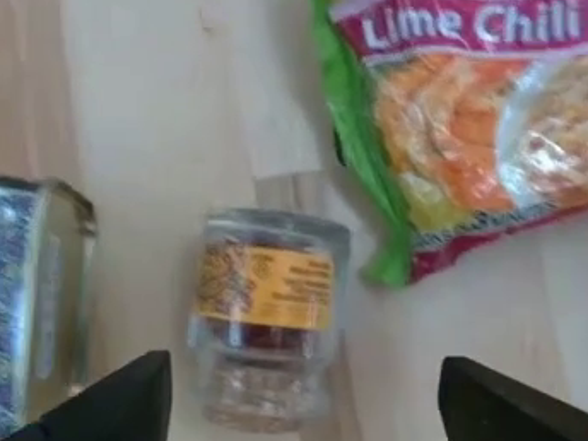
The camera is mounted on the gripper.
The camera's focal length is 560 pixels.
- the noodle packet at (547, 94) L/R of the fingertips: right
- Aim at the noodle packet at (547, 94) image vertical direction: up
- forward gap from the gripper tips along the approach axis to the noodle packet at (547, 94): 0.057 m
